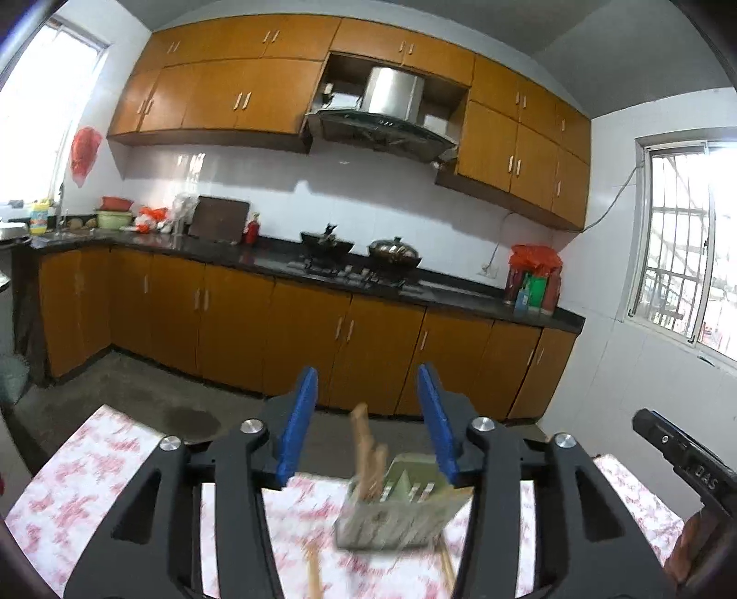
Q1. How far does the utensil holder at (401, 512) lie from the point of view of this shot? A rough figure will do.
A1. 23 cm, roughly.

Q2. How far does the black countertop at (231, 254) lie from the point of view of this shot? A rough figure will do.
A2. 138 cm, roughly.

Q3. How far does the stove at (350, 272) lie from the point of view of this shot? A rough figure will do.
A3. 150 cm, roughly.

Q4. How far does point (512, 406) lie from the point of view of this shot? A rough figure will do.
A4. 160 cm, roughly.

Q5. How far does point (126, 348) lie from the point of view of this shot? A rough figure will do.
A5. 129 cm, roughly.

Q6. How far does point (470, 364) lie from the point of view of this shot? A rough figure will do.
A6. 149 cm, roughly.

